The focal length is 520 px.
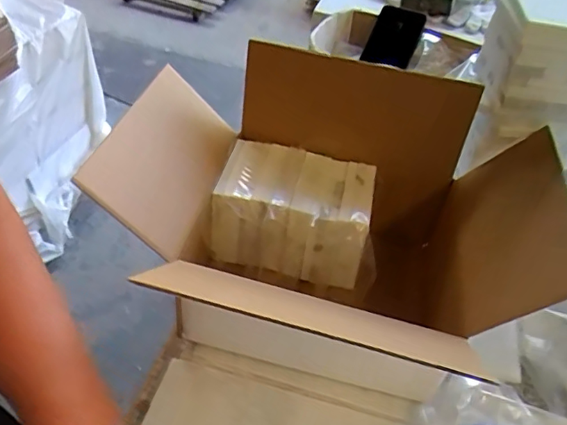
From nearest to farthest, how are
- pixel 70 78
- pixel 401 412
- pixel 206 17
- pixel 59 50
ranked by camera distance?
pixel 401 412 < pixel 59 50 < pixel 70 78 < pixel 206 17

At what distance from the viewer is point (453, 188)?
0.569 metres

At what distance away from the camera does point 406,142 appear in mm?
564

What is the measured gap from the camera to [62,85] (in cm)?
139.7

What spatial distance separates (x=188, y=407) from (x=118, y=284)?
1.064 metres

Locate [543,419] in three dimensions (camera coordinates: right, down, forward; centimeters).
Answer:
(22.5, 17.9, 45.2)

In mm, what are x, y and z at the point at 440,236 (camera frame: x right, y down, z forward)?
(181, 28, 603)

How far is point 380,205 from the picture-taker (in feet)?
2.059

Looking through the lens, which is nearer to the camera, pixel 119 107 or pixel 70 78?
pixel 70 78

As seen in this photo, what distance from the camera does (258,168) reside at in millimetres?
576

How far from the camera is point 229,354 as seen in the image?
51.6 cm

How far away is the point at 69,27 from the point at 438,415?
1273mm

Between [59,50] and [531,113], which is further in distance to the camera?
[59,50]

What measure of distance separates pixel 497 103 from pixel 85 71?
1246 millimetres

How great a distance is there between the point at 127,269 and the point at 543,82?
1.239 metres

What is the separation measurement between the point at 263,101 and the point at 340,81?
95 mm

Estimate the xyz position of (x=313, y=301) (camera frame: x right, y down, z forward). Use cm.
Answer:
(2.5, 7.5, 43.7)

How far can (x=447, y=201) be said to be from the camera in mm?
582

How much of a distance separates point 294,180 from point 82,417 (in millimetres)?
318

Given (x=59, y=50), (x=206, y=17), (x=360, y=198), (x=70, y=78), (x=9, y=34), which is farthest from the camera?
(x=206, y=17)

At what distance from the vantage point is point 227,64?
1.933 meters

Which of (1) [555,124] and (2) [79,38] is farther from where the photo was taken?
(2) [79,38]

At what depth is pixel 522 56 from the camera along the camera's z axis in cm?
46.5
